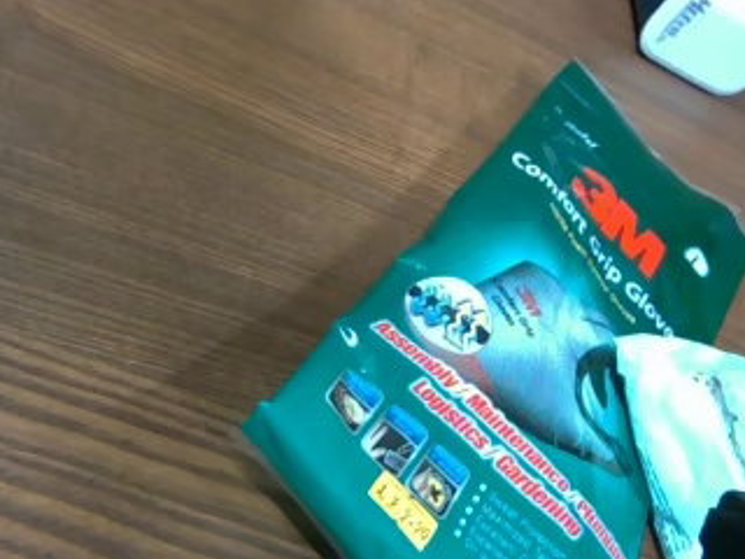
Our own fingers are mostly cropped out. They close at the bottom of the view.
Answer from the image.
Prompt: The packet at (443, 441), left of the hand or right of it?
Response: Right, as far as I can tell.

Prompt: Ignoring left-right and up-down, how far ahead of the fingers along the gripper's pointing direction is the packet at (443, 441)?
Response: Still 114 mm.

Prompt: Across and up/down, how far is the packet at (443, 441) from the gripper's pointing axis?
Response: You'd move 39 mm right and 77 mm down.

